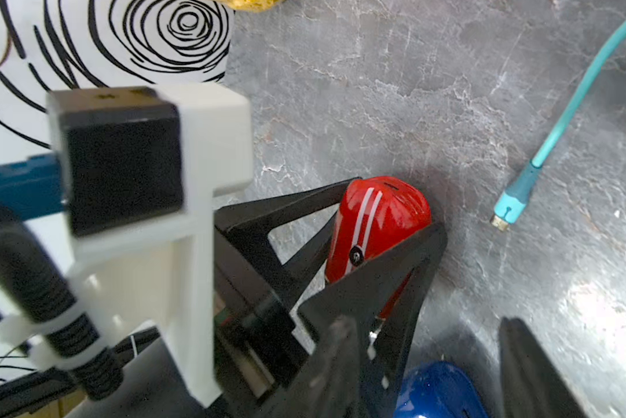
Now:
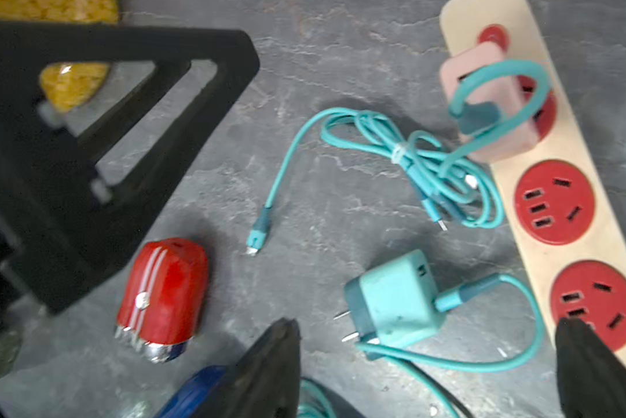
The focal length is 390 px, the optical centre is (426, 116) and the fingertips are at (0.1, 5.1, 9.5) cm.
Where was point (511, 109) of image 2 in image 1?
out of view
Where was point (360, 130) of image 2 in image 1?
out of view
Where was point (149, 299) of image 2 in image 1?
[365, 253]
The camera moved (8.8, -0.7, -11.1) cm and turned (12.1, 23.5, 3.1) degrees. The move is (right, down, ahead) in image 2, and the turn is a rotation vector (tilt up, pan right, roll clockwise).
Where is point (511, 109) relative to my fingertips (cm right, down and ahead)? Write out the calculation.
Match in image 1: out of view, so can't triangulate
Depth ≈ 14.6 cm
Right of the camera = (x − centre x) × depth ÷ focal length = (511 − 426) × 14.6 ÷ 390 = 3.2 cm
Down from the camera = (y − centre y) × depth ÷ focal length = (109 − 116) × 14.6 ÷ 390 = -0.3 cm
From the fingertips = (right, down, depth) − fingertips = (3.2, -0.3, 14.6) − (0.1, 5.1, 9.5) = (3.1, -5.4, 5.1) cm
Between the fingers? no
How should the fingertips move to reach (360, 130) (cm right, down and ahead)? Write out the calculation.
Match in image 1: out of view, so can't triangulate
Depth ≈ 23.5 cm
Right of the camera = (x − centre x) × depth ÷ focal length = (360 − 426) × 23.5 ÷ 390 = -4.0 cm
Down from the camera = (y − centre y) × depth ÷ focal length = (130 − 116) × 23.5 ÷ 390 = 0.8 cm
From the fingertips = (right, down, depth) − fingertips = (-4.0, 0.8, 23.5) − (0.1, 5.1, 9.5) = (-4.1, -4.3, 14.0) cm
Between the fingers? no
